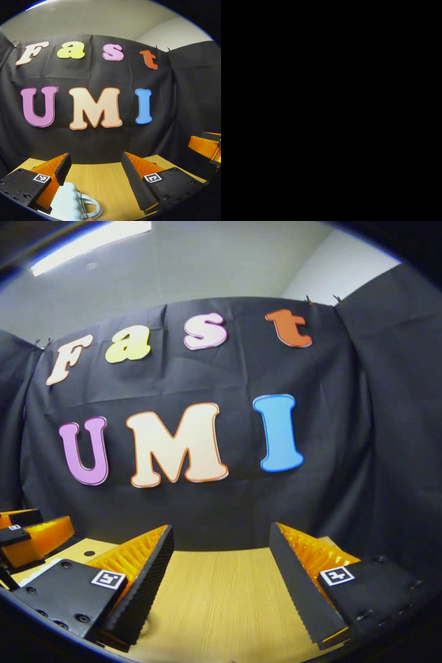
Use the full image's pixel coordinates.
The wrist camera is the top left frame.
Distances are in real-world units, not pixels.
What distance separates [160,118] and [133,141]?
0.350m

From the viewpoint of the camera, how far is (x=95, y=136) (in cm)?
67.0

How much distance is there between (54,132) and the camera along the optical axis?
597 mm

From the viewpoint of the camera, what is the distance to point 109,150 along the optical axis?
0.699m

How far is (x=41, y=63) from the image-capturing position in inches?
21.86

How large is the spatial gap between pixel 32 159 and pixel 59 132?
417 mm

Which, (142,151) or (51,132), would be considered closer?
(51,132)

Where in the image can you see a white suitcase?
[68,201]

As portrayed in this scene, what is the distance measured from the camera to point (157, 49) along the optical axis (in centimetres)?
90.2

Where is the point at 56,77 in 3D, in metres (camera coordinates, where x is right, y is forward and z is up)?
(-0.386, 0.595, 0.277)

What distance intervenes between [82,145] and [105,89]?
0.485m

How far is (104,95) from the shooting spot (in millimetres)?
679

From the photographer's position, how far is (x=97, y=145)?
0.676 meters

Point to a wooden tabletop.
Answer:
(104, 184)

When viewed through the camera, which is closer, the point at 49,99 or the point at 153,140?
the point at 49,99

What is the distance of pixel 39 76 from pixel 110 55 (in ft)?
1.946

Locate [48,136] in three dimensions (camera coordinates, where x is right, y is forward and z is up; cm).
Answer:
(-44.7, 58.4, -21.3)

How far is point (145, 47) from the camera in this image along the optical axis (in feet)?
2.674
